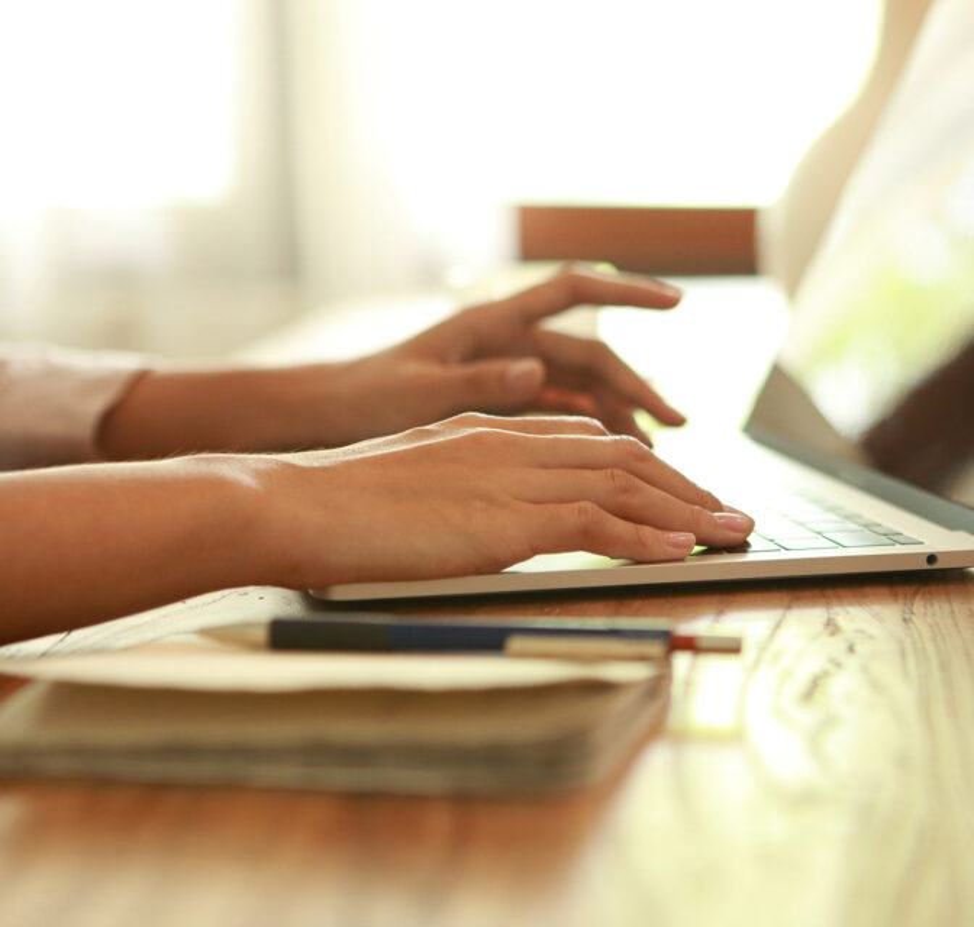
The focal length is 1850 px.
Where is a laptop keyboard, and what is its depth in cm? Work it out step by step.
Location: (813, 529)
Edge pixels: (697, 552), (921, 540)
Apparent size = √((921 - 697)² + (552 - 540)²) = 224 px
Physical size ≈ 8.6 cm
Distance from the camera = focal length × physical size / apparent size = 1850 × 8.6 / 224 = 71.0 cm
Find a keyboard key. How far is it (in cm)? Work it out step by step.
Location: (860, 539)
Edge pixels: (826, 536), (895, 542)
Apparent size = √((895 - 826)² + (542 - 536)²) = 69 px
Physical size ≈ 2.6 cm
Distance from the camera = focal length × physical size / apparent size = 1850 × 2.6 / 69 = 69.7 cm
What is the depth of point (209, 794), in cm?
51.7
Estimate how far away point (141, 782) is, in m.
0.524
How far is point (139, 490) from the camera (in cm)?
63.0
